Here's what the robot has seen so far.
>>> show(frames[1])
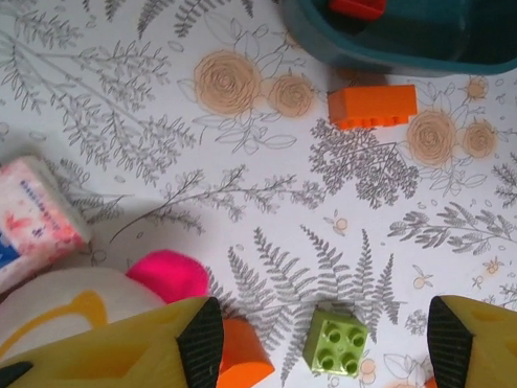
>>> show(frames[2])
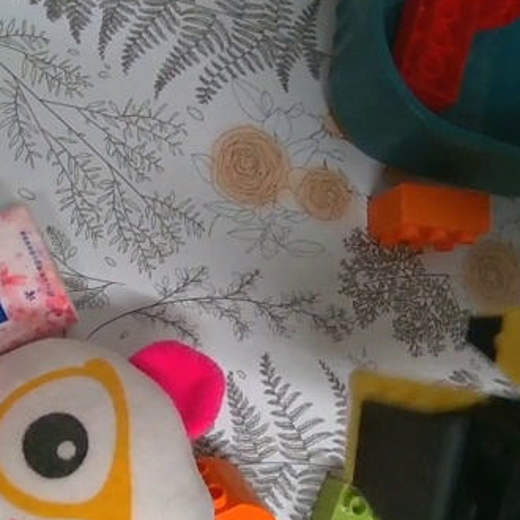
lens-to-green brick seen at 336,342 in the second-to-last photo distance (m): 0.245
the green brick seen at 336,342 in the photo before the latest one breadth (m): 0.037
